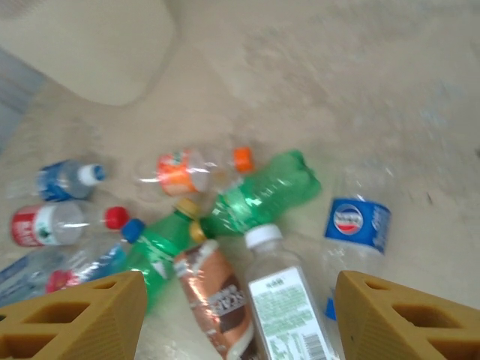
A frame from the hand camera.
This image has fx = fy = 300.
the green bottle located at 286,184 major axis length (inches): 6.2
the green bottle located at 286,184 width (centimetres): 5.2
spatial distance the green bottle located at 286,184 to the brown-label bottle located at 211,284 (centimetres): 12.8
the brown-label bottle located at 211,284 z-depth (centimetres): 29.9
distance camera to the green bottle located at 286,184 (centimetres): 30.9
